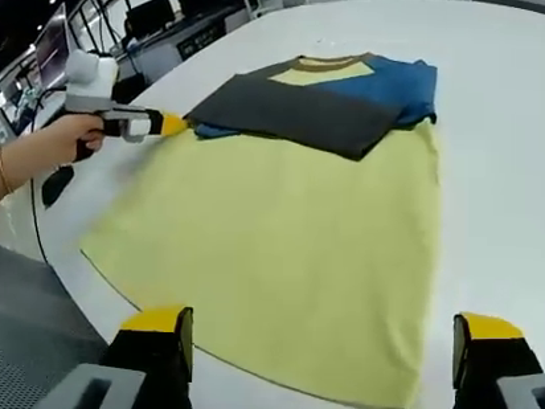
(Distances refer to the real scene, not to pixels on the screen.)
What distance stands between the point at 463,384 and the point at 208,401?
0.147m

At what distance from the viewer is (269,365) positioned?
0.145 meters

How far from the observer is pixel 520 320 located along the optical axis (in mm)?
103

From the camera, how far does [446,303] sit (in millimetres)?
132

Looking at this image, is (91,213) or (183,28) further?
(183,28)

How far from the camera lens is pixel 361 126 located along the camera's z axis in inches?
9.99

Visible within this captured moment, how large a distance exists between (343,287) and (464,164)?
0.145 m

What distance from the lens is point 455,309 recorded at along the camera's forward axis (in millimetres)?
128

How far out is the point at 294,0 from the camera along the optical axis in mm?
1802

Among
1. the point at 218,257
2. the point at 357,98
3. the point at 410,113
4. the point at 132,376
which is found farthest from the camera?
the point at 357,98

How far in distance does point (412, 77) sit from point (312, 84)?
134mm

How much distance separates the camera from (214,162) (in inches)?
11.78

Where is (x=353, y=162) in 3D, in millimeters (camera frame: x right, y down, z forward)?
(70, -36, 231)

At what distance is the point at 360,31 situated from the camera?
497mm

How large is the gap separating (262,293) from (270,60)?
465 millimetres

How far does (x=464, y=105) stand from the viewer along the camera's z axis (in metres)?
0.238

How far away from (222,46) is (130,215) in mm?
650

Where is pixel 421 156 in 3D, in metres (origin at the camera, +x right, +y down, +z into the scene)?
(0.125, -0.040, 0.209)

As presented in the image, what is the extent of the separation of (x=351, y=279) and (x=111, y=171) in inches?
15.75

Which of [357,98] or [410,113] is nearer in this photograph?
[410,113]

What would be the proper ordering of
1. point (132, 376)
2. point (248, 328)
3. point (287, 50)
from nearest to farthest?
point (132, 376), point (248, 328), point (287, 50)

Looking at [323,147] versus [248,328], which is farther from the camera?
[323,147]

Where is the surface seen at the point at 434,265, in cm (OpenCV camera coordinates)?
(9.9, 4.0, 15.0)
